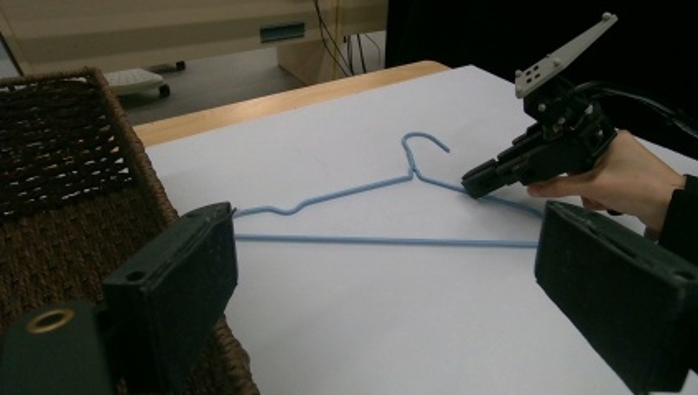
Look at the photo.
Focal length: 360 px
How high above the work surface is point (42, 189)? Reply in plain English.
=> Relative to the work surface, the height of point (42, 189) is 2.5 cm.
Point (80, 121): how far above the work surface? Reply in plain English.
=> Measured up from the work surface, point (80, 121) is at 7.8 cm.
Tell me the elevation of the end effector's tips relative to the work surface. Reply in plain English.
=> The tool tip's height over the work surface is 16.4 cm.
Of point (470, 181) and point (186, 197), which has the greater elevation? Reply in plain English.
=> The one that's higher is point (470, 181).
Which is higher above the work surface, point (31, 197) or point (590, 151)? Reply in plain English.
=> Of point (31, 197) and point (590, 151), point (590, 151) is higher.
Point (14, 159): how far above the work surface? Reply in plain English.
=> Relative to the work surface, the height of point (14, 159) is 5.8 cm.
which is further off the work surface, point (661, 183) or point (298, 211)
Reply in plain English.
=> The one that's higher is point (661, 183).
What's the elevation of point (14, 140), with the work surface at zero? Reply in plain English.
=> Relative to the work surface, the height of point (14, 140) is 7.4 cm.
